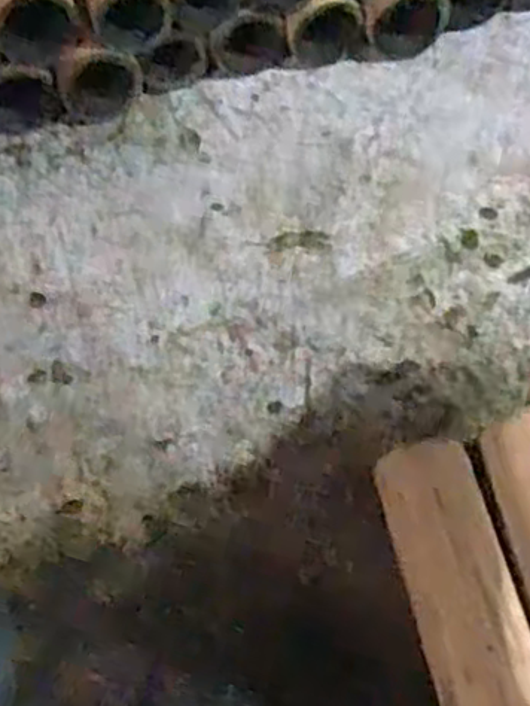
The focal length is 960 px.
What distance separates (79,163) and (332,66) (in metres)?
0.199

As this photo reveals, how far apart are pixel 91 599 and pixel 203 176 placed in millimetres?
308

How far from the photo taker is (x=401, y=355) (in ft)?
1.952

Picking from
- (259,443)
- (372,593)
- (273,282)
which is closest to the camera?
(372,593)

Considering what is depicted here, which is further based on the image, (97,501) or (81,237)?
(81,237)

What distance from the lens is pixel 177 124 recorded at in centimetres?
69.3

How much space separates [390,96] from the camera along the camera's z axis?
70.9cm

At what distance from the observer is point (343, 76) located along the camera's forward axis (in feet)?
2.365

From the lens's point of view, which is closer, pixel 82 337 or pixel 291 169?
pixel 82 337

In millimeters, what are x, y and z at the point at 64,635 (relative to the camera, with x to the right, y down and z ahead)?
(-104, 147, 483)

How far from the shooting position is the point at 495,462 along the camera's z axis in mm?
519

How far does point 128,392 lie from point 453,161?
0.906 feet

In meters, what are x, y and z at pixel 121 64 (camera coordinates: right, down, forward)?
(-0.099, -0.195, 0.676)

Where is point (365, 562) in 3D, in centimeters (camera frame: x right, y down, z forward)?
(5.4, 11.4, 51.5)

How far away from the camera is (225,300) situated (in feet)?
2.017

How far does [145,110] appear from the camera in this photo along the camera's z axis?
2.282 feet

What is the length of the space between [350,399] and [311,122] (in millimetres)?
225

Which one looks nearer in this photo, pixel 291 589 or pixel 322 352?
pixel 291 589

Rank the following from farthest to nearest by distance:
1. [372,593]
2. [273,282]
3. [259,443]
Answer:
1. [273,282]
2. [259,443]
3. [372,593]

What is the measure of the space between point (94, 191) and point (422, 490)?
31.8cm

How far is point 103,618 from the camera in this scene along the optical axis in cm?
49.2

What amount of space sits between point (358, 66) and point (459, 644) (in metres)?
0.442

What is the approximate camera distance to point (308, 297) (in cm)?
61.8
